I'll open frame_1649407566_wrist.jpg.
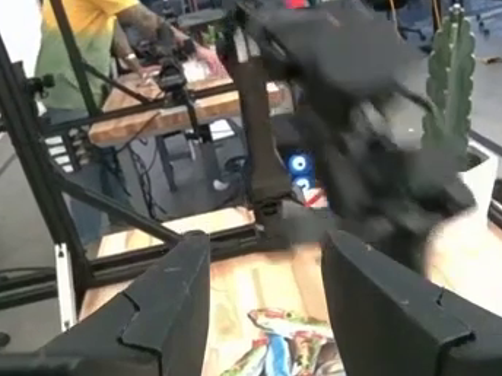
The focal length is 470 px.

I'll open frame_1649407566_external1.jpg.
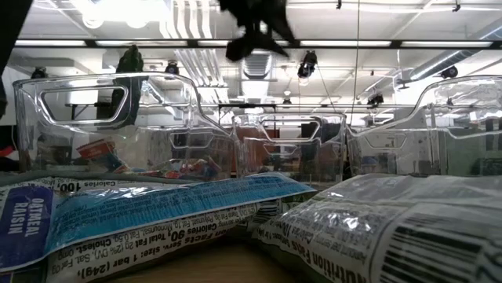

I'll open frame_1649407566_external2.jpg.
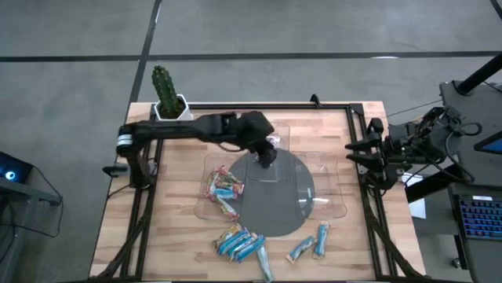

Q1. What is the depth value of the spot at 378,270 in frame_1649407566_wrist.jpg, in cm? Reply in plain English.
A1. Looking through the camera, the spot at 378,270 in frame_1649407566_wrist.jpg is about 8.6 centimeters away.

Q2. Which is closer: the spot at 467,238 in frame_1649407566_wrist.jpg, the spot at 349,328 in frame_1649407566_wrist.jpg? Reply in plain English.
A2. Measured from the camera, the closer of the spot at 467,238 in frame_1649407566_wrist.jpg and the spot at 349,328 in frame_1649407566_wrist.jpg is the spot at 349,328 in frame_1649407566_wrist.jpg.

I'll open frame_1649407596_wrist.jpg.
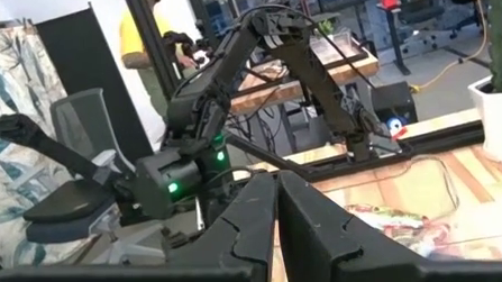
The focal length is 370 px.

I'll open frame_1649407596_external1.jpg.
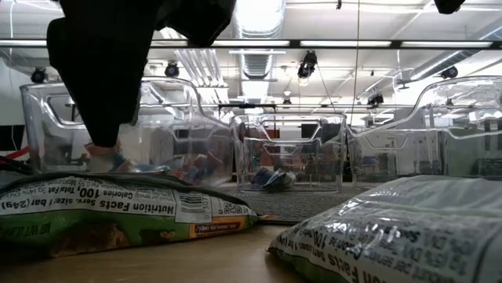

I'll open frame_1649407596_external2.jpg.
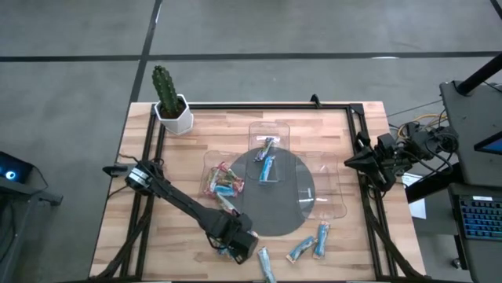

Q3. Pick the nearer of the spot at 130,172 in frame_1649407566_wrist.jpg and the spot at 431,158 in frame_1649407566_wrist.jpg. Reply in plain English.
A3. In the comparison between the spot at 130,172 in frame_1649407566_wrist.jpg and the spot at 431,158 in frame_1649407566_wrist.jpg, the closer to the camera is the spot at 431,158 in frame_1649407566_wrist.jpg.

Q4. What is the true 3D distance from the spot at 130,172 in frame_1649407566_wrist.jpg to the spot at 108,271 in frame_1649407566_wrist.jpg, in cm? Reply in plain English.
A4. The actual distance between the spot at 130,172 in frame_1649407566_wrist.jpg and the spot at 108,271 in frame_1649407566_wrist.jpg is close to 117.6 centimeters.

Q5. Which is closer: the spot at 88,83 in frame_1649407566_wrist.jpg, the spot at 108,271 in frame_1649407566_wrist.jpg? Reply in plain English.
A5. Of the spot at 88,83 in frame_1649407566_wrist.jpg and the spot at 108,271 in frame_1649407566_wrist.jpg, the shallower in depth is the spot at 108,271 in frame_1649407566_wrist.jpg.

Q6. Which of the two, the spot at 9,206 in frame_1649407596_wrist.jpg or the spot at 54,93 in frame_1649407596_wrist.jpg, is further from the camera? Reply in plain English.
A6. Comparing the spot at 9,206 in frame_1649407596_wrist.jpg with the spot at 54,93 in frame_1649407596_wrist.jpg, the object at greater depth is the spot at 54,93 in frame_1649407596_wrist.jpg.

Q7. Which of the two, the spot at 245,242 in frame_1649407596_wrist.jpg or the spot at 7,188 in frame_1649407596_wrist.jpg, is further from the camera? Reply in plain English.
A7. As for the spot at 245,242 in frame_1649407596_wrist.jpg and the spot at 7,188 in frame_1649407596_wrist.jpg, the farther away is the spot at 7,188 in frame_1649407596_wrist.jpg.

